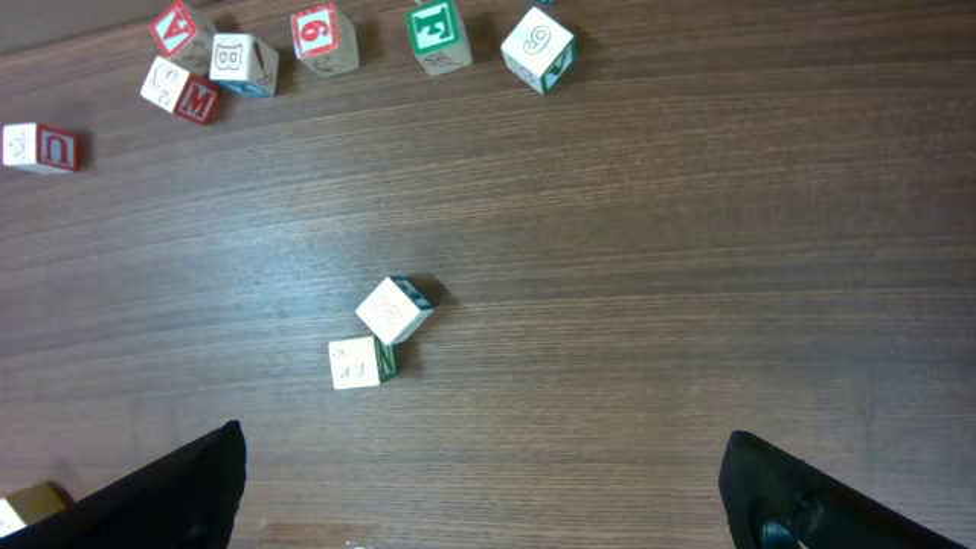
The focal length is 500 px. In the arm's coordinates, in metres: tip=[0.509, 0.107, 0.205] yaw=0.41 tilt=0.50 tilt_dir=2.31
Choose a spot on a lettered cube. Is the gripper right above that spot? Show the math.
Lettered cube: at (435, 25)
Going straight down, the gripper lands at: (545, 344)
Error right in the picture ≈ -0.063 m
Error up in the picture ≈ 0.190 m
Picture right, in the arm's axes = (cos(yaw), sin(yaw)) = (cos(0.41), sin(0.41)) = (0.917, 0.399)
Picture up, in the arm's axes = (-sin(yaw), cos(yaw)) = (-0.399, 0.917)
Move = error right × picture right + error up × picture up = -0.063 × (0.917, 0.399) + 0.190 × (-0.399, 0.917) = (-0.134, 0.149) m
Goal = tip + move = (0.509, 0.107) + (-0.134, 0.149) = (0.375, 0.256) m
Length of the move = √((-0.134)² + 0.149²) = 0.200 m
Lined up (within 0.02 m)? 0.200 ≥ 0.02, so no
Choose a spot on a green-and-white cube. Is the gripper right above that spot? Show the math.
Green-and-white cube: at (360, 357)
Going straight down, the gripper lands at: (545, 344)
Error right in the picture ≈ -0.108 m
Error up in the picture ≈ -0.008 m
Picture right, in the arm's axes = (cos(yaw), sin(yaw)) = (cos(0.41), sin(0.41)) = (0.917, 0.399)
Picture up, in the arm's axes = (-sin(yaw), cos(yaw)) = (-0.399, 0.917)
Move = error right × picture right + error up × picture up = -0.108 × (0.917, 0.399) + (-0.008) × (-0.399, 0.917) = (-0.096, -0.050) m
Goal = tip + move = (0.509, 0.107) + (-0.096, -0.050) = (0.413, 0.057) m
Length of the move = √((-0.096)² + (-0.050)²) = 0.108 m
Lined up (within 0.02 m)? 0.108 ≥ 0.02, so no
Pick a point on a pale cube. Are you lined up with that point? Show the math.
Pale cube: at (246, 58)
Going straight down, the gripper lands at: (545, 344)
Error right in the picture ≈ -0.188 m
Error up in the picture ≈ 0.181 m
Picture right, in the arm's axes = (cos(yaw), sin(yaw)) = (cos(0.41), sin(0.41)) = (0.917, 0.399)
Picture up, in the arm's axes = (-sin(yaw), cos(yaw)) = (-0.399, 0.917)
Move = error right × picture right + error up × picture up = -0.188 × (0.917, 0.399) + 0.181 × (-0.399, 0.917) = (-0.245, 0.091) m
Goal = tip + move = (0.509, 0.107) + (-0.245, 0.091) = (0.264, 0.198) m
Length of the move = √((-0.245)² + 0.091²) = 0.261 m
Lined up (within 0.02 m)? 0.261 ≥ 0.02, so no
